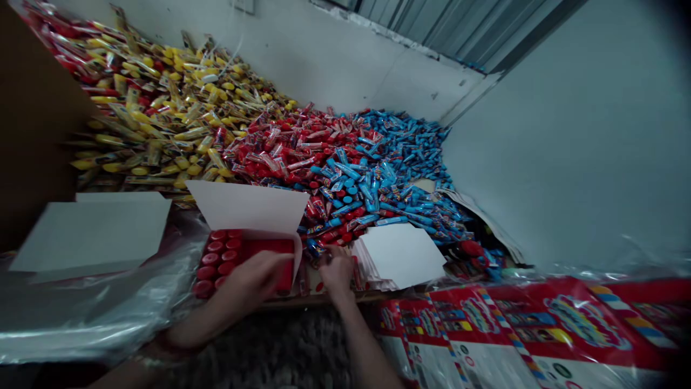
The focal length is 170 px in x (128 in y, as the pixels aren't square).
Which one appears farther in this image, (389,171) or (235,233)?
(389,171)

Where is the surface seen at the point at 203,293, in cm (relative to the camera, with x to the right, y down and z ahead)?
(-22.5, 22.2, 28.3)

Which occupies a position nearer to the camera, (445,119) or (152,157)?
(152,157)

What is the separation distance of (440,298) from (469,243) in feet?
0.847

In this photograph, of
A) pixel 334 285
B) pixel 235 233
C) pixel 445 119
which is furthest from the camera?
pixel 445 119

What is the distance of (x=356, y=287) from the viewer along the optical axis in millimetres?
440

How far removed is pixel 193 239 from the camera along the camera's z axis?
15.81 inches

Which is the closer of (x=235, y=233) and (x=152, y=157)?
(x=235, y=233)

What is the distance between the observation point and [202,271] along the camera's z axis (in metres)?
0.303

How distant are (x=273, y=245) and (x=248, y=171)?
0.285m

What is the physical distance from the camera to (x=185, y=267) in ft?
1.179

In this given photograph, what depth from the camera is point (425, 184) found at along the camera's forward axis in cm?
99.5

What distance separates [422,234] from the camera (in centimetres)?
53.1

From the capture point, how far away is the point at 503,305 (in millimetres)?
231

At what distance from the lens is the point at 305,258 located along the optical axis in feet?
1.489

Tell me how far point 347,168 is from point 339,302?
0.446 meters

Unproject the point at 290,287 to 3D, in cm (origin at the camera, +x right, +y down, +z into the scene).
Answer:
(-11.2, 29.0, 39.7)

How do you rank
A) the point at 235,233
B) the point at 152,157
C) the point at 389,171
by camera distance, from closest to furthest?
1. the point at 235,233
2. the point at 152,157
3. the point at 389,171

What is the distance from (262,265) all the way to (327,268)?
0.178 meters

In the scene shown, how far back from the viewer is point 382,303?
436mm

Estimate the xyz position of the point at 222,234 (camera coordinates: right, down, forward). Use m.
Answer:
(-0.244, 0.113, 0.357)

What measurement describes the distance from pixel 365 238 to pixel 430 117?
4.106 ft

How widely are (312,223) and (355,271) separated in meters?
0.207
